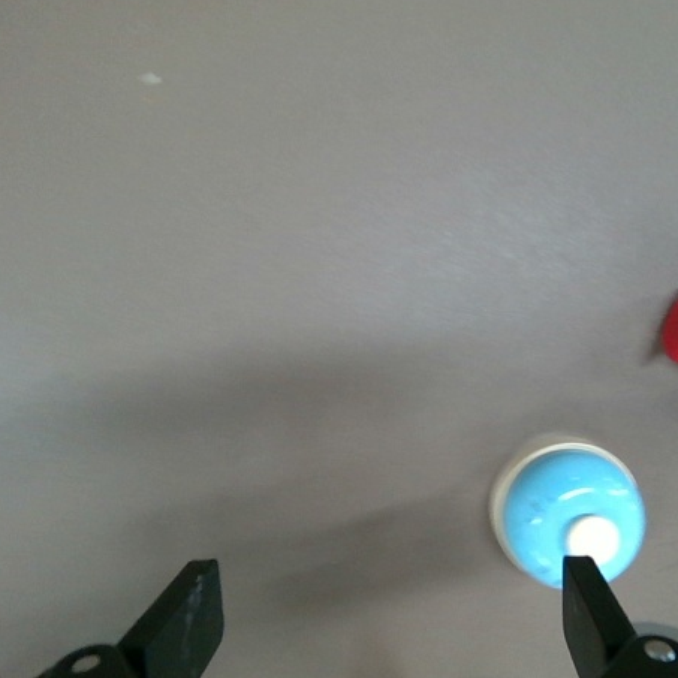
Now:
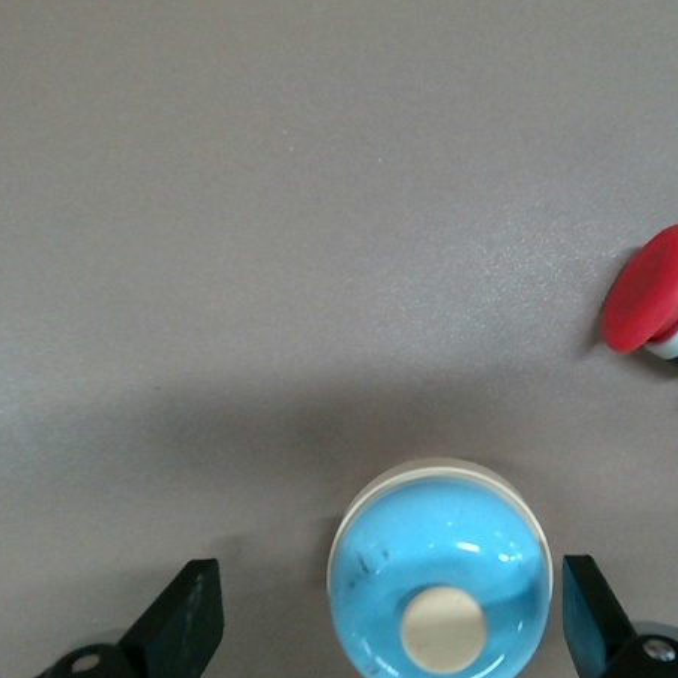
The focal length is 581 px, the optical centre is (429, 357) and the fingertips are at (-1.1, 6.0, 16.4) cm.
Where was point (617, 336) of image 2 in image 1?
[676, 353]
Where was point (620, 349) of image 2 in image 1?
out of view
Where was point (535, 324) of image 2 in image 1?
[615, 344]
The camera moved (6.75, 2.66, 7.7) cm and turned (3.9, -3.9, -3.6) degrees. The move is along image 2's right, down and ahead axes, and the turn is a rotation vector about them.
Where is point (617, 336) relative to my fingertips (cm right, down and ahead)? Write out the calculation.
Same point in image 1: (676, 353)
Lens distortion: small
Without the rotation = (676, 353) rotated by (-3.9, 3.9, 3.6) degrees = (723, 410)
Disparity in x = 723 - 617 = 106 px
Pixels from centre = 723 - 429 = 294 px
Depth = (focal length × move right - pixels from centre × move ahead) / disparity = (581 × 6.75 - 294 × 7.7) / 106 = (3921.75 - 2263.8) / 106 = 1657.95 / 106 = 15.6 cm
Right of the camera = (x - centre x) × depth / focal length = (617 - 429) × 15.6 / 581 = 5.0 cm
Down from the camera = (y - centre y) × depth / focal length = (336 - 357) × 15.6 / 581 = -0.6 cm
From the fingertips = (right, down, depth) - fingertips = (5.0, -0.6, 15.6) - (-1.1, 6.0, 16.4) = (6.1, -6.6, -0.8) cm
Between the fingers? no
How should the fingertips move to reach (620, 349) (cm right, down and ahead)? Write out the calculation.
Same point in image 1: out of view, so can't triangulate
Depth ≈ 15.2 cm
Right of the camera = (x - centre x) × depth / focal length = (620 - 429) × 15.2 / 581 = 5.0 cm
Down from the camera = (y - centre y) × depth / focal length = (349 - 357) × 15.2 / 581 = -0.2 cm
From the fingertips = (right, down, depth) - fingertips = (5.0, -0.2, 15.2) - (-1.1, 6.0, 16.4) = (6.1, -6.2, -1.2) cm
Between the fingers? no
